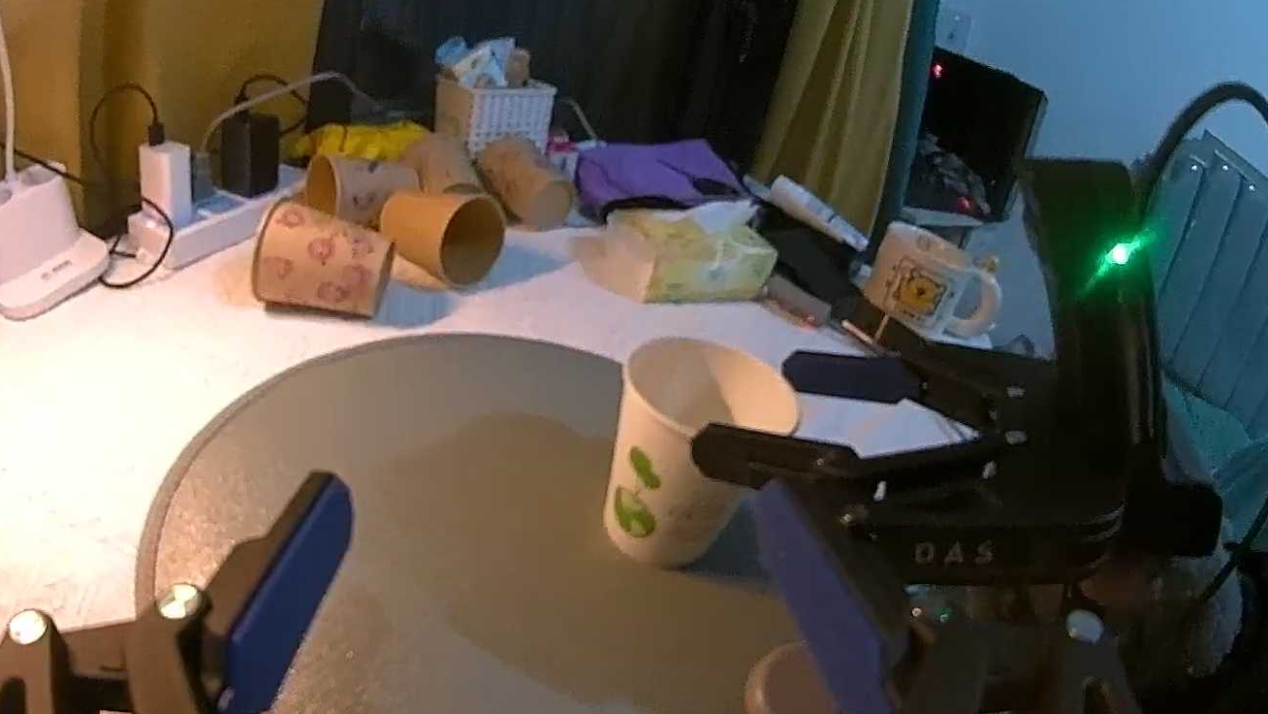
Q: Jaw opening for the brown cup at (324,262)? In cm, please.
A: 5.9
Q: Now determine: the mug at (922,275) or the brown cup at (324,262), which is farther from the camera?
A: mug
